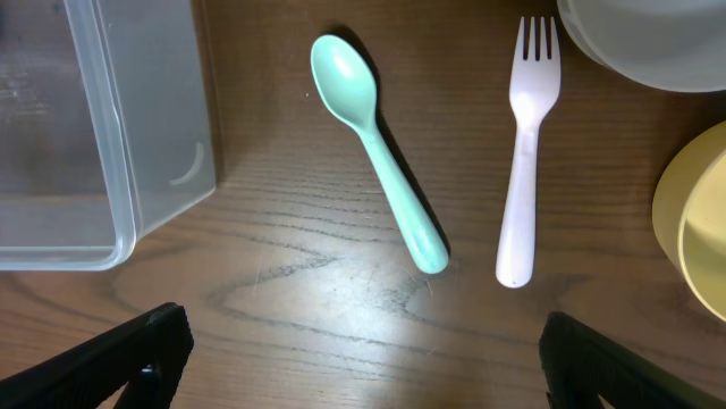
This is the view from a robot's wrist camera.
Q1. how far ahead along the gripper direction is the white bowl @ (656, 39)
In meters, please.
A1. Around 0.138 m forward.

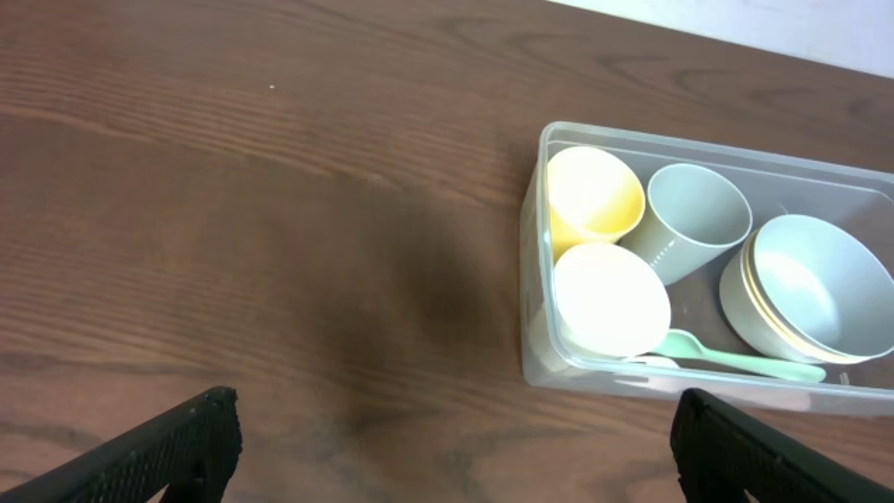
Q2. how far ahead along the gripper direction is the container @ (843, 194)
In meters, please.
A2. Around 0.286 m forward.

